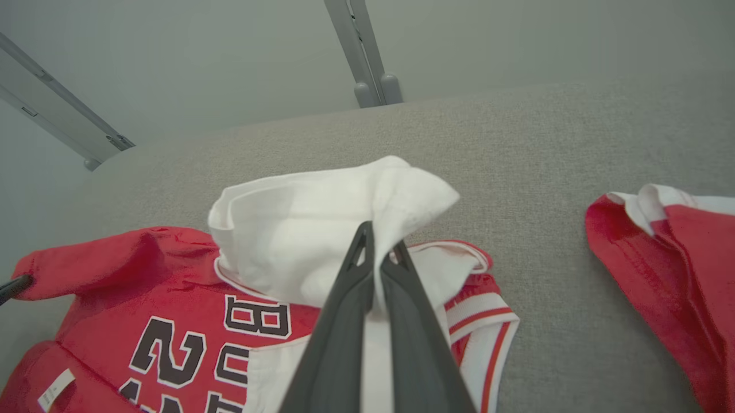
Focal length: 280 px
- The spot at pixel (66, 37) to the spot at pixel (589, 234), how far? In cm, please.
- 118.0 cm
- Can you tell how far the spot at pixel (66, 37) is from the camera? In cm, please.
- 70.4 cm
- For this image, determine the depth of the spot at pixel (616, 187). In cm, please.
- 19.7 cm
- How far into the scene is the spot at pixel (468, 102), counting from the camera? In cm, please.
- 31.5 cm
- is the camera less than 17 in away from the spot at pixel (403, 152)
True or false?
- true
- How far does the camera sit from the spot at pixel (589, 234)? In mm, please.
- 178 mm
